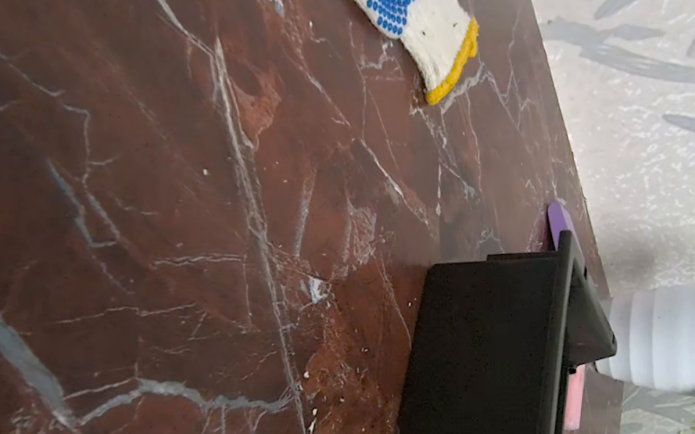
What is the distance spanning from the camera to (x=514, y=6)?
444 mm

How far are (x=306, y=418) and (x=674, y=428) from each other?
2.756ft

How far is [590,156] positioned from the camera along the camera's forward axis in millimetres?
626

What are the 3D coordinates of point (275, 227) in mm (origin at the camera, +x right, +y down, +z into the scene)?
(-26, 5, 200)

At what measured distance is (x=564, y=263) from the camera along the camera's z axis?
0.800 ft

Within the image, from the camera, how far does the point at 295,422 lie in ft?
0.649

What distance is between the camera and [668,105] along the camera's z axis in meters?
0.554

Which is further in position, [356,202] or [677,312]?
[677,312]

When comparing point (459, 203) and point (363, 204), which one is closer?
point (363, 204)

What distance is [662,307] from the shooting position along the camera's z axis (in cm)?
59.0

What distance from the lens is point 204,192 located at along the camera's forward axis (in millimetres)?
175

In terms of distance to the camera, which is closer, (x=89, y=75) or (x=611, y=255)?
(x=89, y=75)

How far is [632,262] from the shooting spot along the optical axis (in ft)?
2.400

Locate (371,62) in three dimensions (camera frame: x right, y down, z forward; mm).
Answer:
(13, -67, 265)

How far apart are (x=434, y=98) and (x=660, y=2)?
32.2 cm

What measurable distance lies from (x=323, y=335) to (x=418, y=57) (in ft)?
0.503

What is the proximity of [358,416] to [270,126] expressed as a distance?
4.86 inches

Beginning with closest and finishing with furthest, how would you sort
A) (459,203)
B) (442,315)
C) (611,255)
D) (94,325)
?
(94,325) < (442,315) < (459,203) < (611,255)

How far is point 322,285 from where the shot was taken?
219 millimetres

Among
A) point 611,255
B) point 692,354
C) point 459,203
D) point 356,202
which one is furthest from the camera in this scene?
point 611,255

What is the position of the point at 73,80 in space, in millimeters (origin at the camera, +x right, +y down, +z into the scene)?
(-70, -31, 146)

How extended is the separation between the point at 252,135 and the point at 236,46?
0.092 ft
